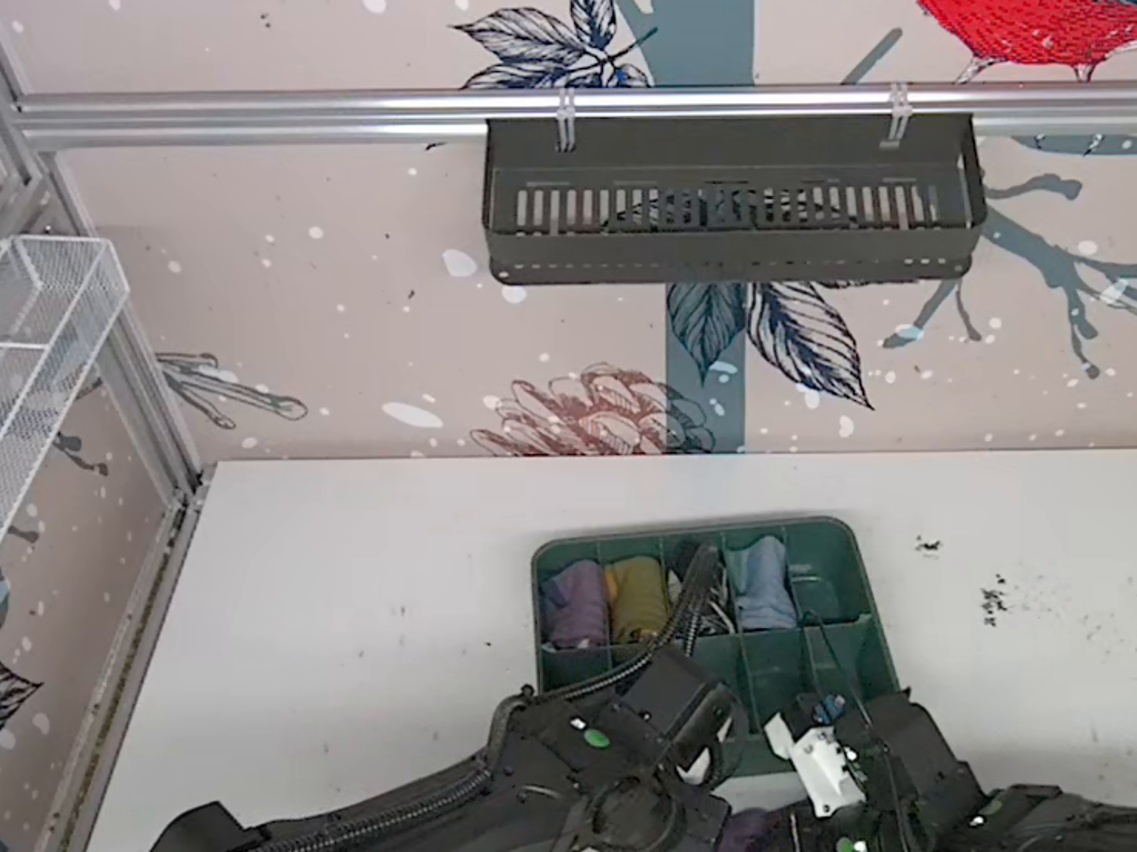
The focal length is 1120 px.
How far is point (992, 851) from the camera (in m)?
0.66
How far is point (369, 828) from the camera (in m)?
0.51
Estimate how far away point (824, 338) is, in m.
1.16
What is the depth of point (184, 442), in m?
1.23
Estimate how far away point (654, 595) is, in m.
1.03
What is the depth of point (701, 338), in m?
1.16
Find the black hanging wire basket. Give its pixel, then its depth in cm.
(693, 209), 107.4 cm
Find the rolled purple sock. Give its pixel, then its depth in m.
(583, 599), 1.023 m
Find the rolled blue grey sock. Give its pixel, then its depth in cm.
(765, 601), 102.1 cm
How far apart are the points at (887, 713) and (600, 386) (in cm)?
58.9
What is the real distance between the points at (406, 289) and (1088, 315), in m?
0.69
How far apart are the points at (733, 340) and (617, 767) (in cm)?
63.5
